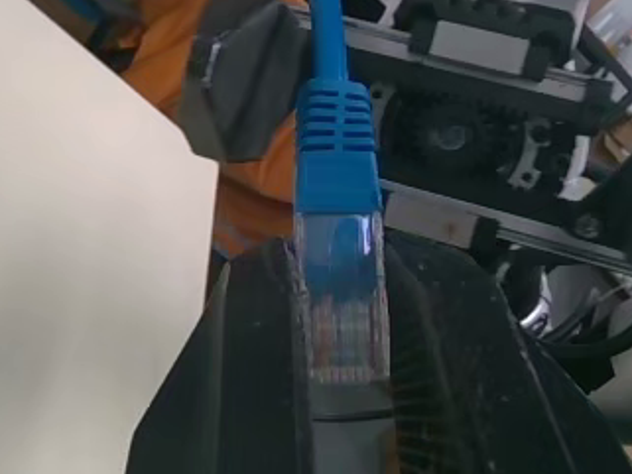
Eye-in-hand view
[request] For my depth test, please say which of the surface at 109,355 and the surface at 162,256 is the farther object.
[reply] The surface at 162,256.
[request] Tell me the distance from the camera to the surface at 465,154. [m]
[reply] 0.173 m.
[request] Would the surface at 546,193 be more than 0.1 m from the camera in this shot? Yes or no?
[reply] Yes.
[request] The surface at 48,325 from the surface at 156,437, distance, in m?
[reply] 0.289 m.
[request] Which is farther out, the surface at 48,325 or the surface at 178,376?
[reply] The surface at 48,325.
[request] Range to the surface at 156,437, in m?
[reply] 0.066 m.
